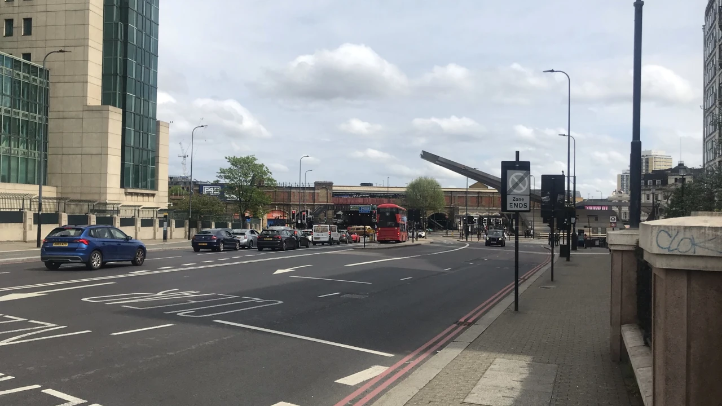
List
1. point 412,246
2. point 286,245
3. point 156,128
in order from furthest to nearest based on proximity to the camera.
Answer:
1. point 156,128
2. point 412,246
3. point 286,245

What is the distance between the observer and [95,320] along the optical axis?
10.3 m

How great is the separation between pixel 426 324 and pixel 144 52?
54993 millimetres

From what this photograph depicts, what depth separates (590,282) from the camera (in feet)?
66.0

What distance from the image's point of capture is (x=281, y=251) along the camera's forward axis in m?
37.0

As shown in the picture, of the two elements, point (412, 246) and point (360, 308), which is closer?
point (360, 308)

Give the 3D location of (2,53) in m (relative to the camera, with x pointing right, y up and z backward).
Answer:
(-28.80, 12.03, -45.69)

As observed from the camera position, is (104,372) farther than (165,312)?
No

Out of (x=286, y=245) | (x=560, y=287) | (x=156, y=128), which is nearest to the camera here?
(x=560, y=287)

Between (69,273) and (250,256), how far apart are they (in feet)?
41.1

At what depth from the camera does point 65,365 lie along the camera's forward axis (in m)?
7.21

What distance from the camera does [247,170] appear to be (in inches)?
2913

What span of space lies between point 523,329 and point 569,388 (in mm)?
4013

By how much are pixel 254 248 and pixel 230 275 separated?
22440mm

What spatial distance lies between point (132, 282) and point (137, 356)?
9279 millimetres

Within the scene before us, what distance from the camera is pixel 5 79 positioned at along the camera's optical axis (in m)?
46.1

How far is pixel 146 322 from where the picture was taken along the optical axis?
10234 mm

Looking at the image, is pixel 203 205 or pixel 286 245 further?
pixel 203 205

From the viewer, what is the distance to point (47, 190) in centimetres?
5006

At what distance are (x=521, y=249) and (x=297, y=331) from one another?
41.9 m

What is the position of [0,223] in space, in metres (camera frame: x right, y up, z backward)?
(-21.35, -1.22, -33.66)

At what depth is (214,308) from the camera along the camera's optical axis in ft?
40.4

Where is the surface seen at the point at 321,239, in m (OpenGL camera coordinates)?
(-3.54, -3.34, -51.38)
